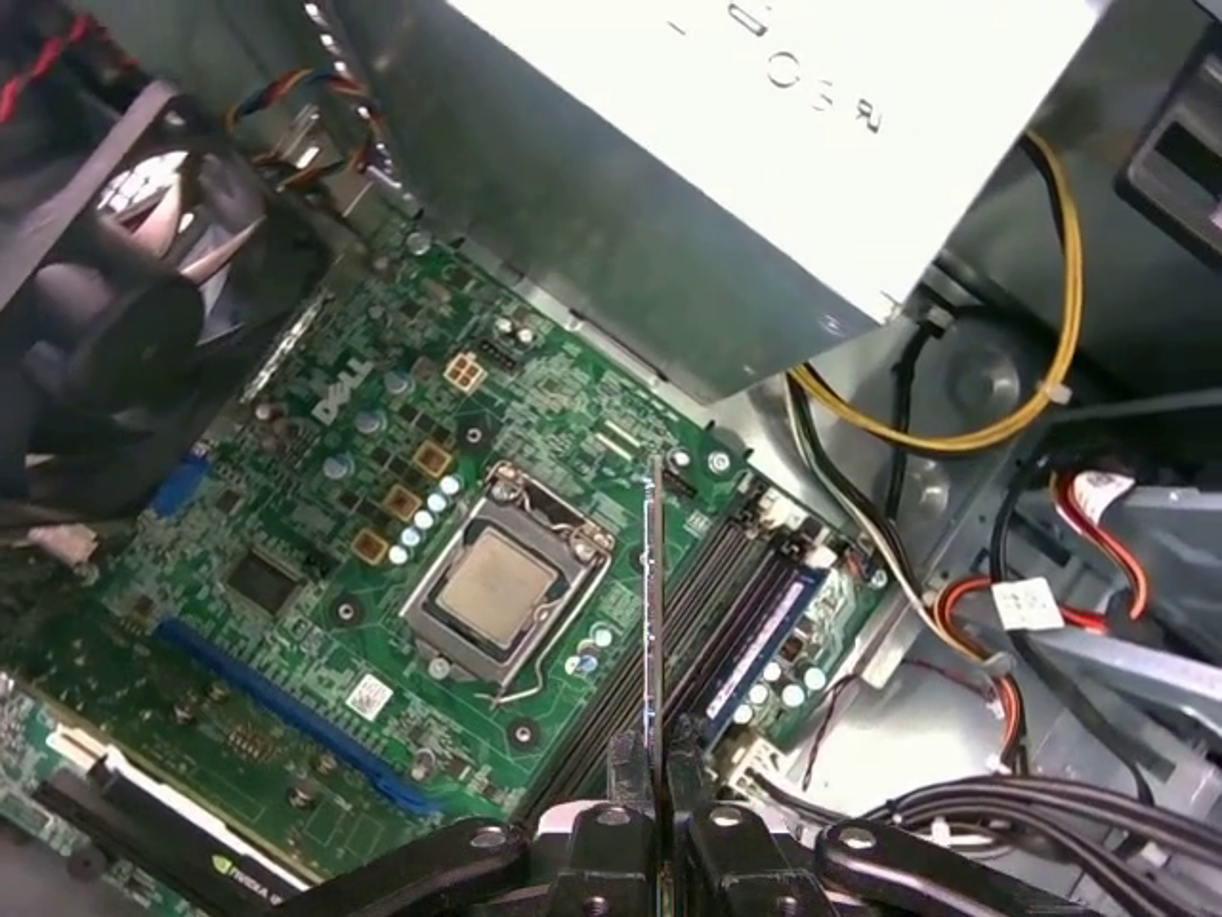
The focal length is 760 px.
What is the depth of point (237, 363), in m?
0.21
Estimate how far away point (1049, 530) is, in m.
0.28
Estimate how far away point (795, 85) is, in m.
0.13
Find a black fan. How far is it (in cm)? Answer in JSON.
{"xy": [142, 306], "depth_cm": 15.6}
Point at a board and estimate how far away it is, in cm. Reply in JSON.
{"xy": [422, 354], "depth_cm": 26.7}
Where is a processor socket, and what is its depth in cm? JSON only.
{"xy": [524, 562], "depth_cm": 26.1}
